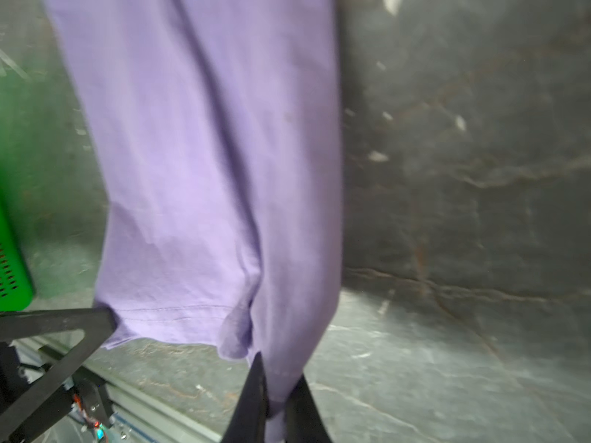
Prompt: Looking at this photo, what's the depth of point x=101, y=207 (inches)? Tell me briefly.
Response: I'd estimate 8 inches.

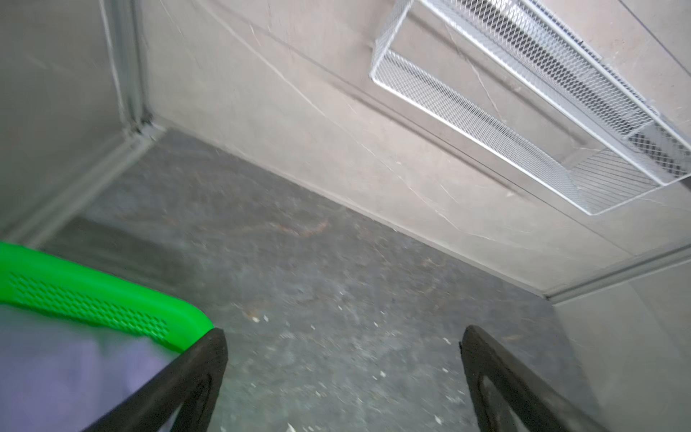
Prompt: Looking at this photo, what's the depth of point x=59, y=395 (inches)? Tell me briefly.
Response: I'd estimate 8 inches.

